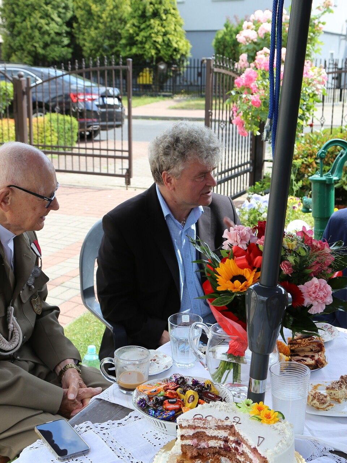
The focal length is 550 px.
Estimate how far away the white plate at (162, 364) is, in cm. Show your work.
Edge pixels: (157, 349), (157, 374)
Physical size ≈ 9.1 cm
Size in pixels = 374 - 349 = 25 px
Distance = focal length × physical size / size in pixels = 550 × 9.1 / 25 = 200.2 cm
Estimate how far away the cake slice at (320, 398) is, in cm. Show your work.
Edge pixels: (308, 395), (333, 406)
Physical size ≈ 8.6 cm
Size in pixels = √((333 - 308)² + (406 - 395)²) = 27 px
Distance = focal length × physical size / size in pixels = 550 × 8.6 / 27 = 175.2 cm
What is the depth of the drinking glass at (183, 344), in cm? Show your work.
Edge pixels: (186, 312), (177, 366)
Physical size ≈ 19.9 cm
Size in pixels = √((186 - 177)² + (366 - 312)²) = 55 px
Distance = focal length × physical size / size in pixels = 550 × 19.9 / 55 = 199.0 cm
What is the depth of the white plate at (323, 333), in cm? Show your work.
Edge pixels: (284, 333), (339, 332)
Physical size ≈ 22.5 cm
Size in pixels = √((339 - 284)² + (333 - 332)²) = 55 px
Distance = focal length × physical size / size in pixels = 550 × 22.5 / 55 = 225.0 cm
